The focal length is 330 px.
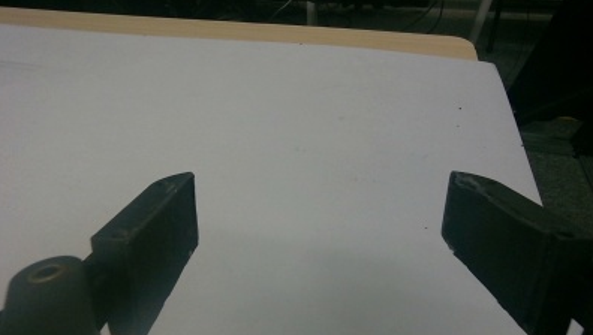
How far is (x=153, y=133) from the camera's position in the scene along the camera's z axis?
27.1 centimetres

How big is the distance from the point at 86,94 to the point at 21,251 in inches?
6.89

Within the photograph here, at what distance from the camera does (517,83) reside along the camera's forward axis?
1.109 m

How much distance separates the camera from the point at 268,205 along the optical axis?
0.217 metres

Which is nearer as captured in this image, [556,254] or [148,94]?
[556,254]

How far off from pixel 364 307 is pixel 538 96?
1.229 metres

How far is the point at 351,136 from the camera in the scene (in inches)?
10.27

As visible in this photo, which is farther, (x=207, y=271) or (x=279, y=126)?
(x=279, y=126)

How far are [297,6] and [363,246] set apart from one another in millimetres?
2011

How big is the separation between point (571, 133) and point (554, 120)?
79mm

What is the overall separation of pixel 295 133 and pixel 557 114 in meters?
1.221

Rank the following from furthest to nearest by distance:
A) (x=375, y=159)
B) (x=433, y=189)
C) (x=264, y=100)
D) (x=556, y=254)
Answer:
(x=264, y=100), (x=375, y=159), (x=433, y=189), (x=556, y=254)

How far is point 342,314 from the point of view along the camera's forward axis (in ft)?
0.554

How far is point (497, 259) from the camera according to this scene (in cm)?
8.0

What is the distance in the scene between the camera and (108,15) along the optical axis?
0.503 m

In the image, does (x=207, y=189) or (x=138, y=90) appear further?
(x=138, y=90)

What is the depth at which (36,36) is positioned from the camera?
16.41 inches

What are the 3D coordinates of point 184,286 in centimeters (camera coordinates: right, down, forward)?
(-6.3, 6.7, 18.1)

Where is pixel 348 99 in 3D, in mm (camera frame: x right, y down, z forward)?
(46, -61, 293)

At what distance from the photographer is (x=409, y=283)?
179 millimetres

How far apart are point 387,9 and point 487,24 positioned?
528mm

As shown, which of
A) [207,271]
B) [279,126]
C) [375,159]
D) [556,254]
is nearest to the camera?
[556,254]

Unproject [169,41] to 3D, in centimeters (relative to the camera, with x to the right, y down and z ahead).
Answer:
(-15.2, -15.2, 38.8)
